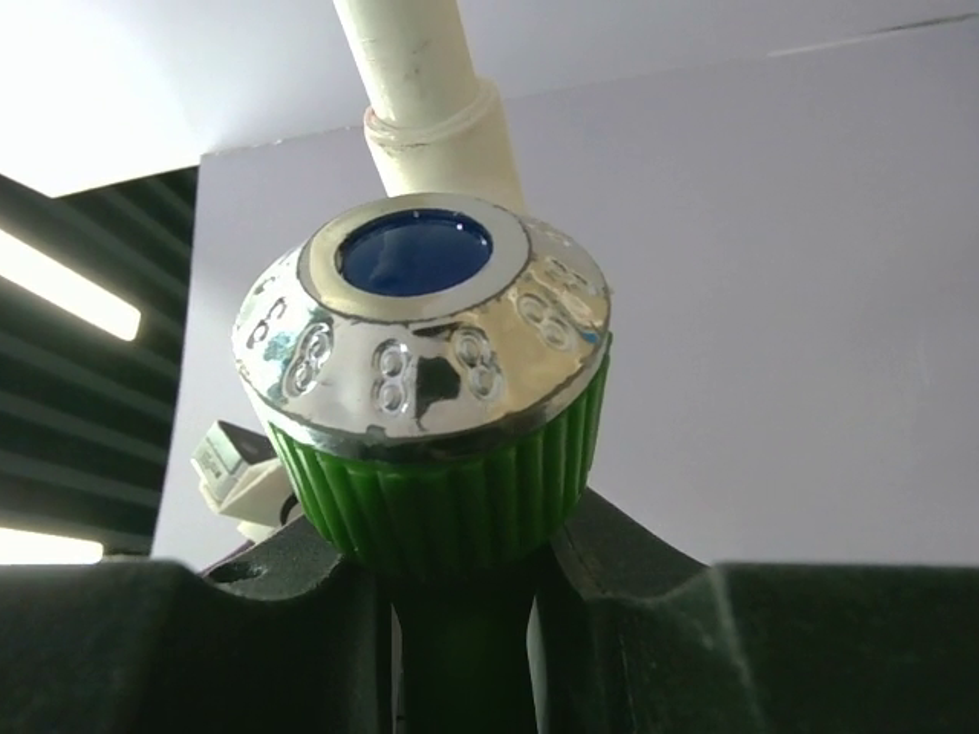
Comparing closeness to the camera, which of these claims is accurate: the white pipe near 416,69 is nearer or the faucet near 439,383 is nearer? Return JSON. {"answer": "the faucet is nearer"}
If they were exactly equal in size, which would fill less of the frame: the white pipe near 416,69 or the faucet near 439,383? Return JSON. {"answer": "the white pipe"}
